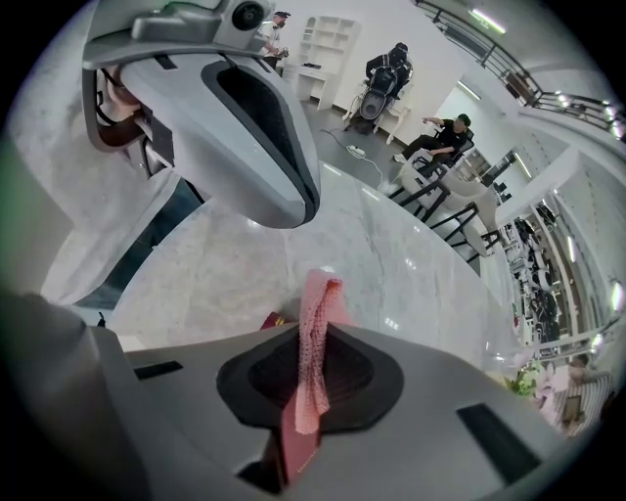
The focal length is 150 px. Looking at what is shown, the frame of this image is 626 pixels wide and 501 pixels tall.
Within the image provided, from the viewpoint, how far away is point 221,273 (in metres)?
0.147

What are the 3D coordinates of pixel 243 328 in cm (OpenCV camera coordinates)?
(-7.5, 8.1, 13.1)

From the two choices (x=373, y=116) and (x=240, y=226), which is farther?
(x=373, y=116)

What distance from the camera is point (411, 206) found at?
151.1 centimetres

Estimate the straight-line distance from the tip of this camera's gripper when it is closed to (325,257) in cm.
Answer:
9.1

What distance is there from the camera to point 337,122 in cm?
212.0

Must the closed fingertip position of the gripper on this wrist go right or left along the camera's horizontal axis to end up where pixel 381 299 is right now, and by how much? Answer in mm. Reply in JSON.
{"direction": "right", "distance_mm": 93}

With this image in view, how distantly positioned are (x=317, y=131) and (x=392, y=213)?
2.256 metres

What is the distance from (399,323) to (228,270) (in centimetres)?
22.5

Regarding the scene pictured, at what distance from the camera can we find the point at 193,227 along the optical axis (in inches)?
6.20

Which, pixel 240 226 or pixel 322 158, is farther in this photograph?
pixel 322 158

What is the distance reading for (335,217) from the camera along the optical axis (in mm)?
216

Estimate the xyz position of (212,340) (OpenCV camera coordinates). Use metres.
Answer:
(-0.105, 0.093, 0.117)

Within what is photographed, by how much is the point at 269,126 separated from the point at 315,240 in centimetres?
14.0

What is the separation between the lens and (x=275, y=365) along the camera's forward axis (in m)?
0.060

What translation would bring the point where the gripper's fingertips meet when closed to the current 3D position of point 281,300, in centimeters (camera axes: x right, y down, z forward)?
(-3.1, 0.3, 4.5)

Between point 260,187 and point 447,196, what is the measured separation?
1113mm

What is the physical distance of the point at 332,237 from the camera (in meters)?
0.200

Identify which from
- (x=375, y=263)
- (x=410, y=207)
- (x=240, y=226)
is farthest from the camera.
(x=410, y=207)

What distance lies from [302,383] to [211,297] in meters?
0.123

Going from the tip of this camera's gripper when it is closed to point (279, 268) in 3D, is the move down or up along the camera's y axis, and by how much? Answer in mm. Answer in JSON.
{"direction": "up", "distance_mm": 30}

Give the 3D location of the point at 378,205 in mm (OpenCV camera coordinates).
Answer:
(113, -79, 252)

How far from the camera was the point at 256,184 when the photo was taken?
0.048 meters

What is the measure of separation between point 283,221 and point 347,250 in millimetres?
146

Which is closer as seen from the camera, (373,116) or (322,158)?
(322,158)

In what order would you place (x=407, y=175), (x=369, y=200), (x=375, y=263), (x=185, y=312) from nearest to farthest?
(x=185, y=312)
(x=375, y=263)
(x=369, y=200)
(x=407, y=175)

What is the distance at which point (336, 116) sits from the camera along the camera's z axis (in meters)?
2.257
